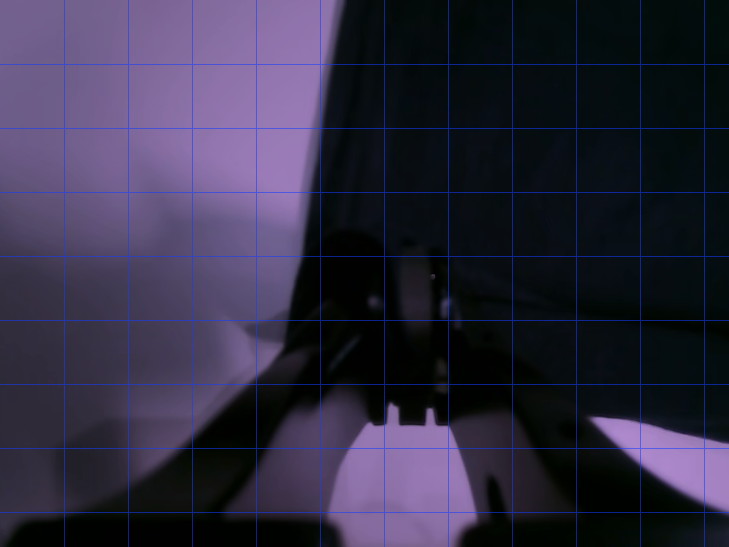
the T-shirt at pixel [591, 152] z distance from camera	20.1 centimetres.
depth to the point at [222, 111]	19.1 centimetres.
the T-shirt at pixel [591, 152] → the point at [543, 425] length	18.7 centimetres.
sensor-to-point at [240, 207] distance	18.4 centimetres.
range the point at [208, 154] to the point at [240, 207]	2.8 centimetres.
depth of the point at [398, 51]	20.2 centimetres.
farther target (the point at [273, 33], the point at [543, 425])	The point at [273, 33].
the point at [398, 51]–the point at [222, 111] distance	8.9 centimetres.
